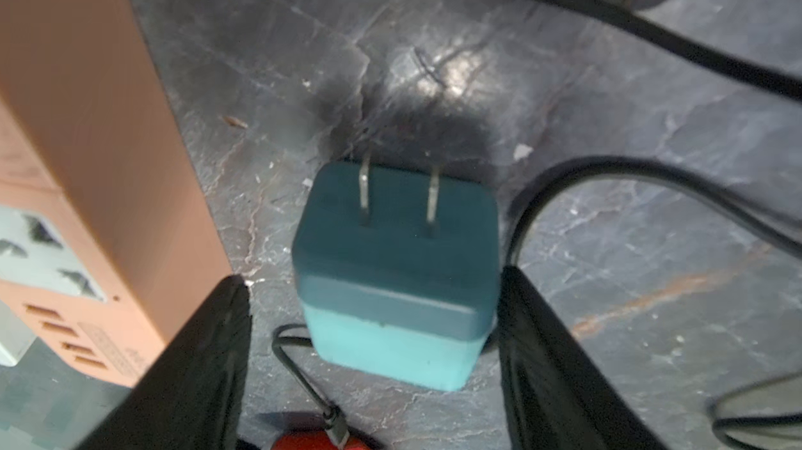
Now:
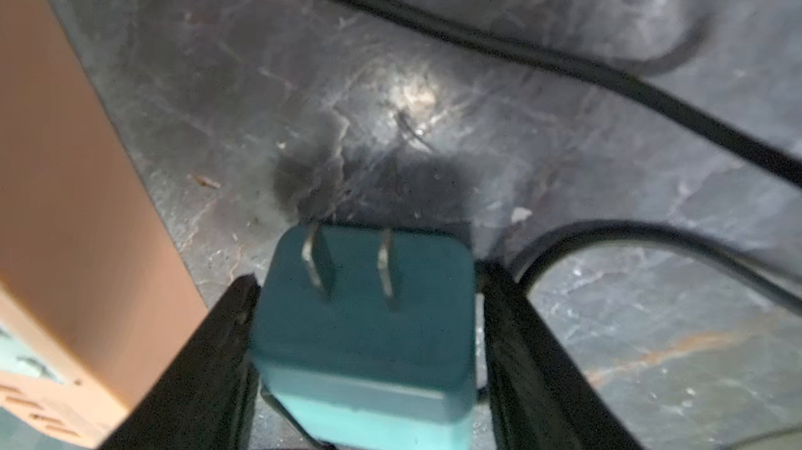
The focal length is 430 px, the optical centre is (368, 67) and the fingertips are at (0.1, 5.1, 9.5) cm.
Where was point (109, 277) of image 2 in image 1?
[147, 203]
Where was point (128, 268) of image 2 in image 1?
[163, 200]
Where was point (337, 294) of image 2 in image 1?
[376, 218]
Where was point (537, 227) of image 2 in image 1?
[537, 165]
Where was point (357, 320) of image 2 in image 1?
[393, 242]
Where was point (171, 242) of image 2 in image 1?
[198, 185]
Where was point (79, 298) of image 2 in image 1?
[124, 214]
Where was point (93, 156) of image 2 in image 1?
[138, 90]
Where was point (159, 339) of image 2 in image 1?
[187, 279]
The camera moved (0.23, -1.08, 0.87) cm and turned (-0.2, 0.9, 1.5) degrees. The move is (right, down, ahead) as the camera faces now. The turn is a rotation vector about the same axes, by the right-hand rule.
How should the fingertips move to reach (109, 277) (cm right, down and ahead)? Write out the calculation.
Same point in image 1: (147, 203)
Lens distortion: small
Corrected for the turn = (147, 203) rotated by (0.2, -0.9, -1.5) degrees = (142, 208)
Shift in y = 208 − 277 = -69 px
Pixels from centre = 208 − 67 = 141 px
Depth = (focal length × move down − pixels from centre × move ahead) / shift = (430 × (-1.08) − 141 × 0.87) / (-69) = (-464.4 − 122.67) / (-69) = -587.07 / (-69) = 8.5 cm
Right of the camera ≈ -5.1 cm
Down from the camera ≈ 3.9 cm
Offset = (right, down, depth) − fingertips = (-5.1, 3.9, 8.5) − (0.1, 5.1, 9.5) = (-5.2, -1.2, -1.0) cm
Between the fingers? no
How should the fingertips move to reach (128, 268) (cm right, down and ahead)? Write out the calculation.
Same point in image 1: (163, 200)
Lens distortion: small
Corrected for the turn = (163, 200) rotated by (0.2, -0.9, -1.5) degrees = (158, 205)
Shift in y = 205 − 268 = -63 px
Pixels from centre = 205 − 67 = 138 px
Depth = (focal length × move down − pixels from centre × move ahead) / shift = (430 × (-1.08) − 138 × 0.87) / (-63) = (-464.4 − 120.06) / (-63) = -584.46 / (-63) = 9.3 cm
Right of the camera ≈ -5.2 cm
Down from the camera ≈ 4.1 cm
Offset = (right, down, depth) − fingertips = (-5.2, 4.1, 9.3) − (0.1, 5.1, 9.5) = (-5.3, -1.0, -0.2) cm
Between the fingers? no
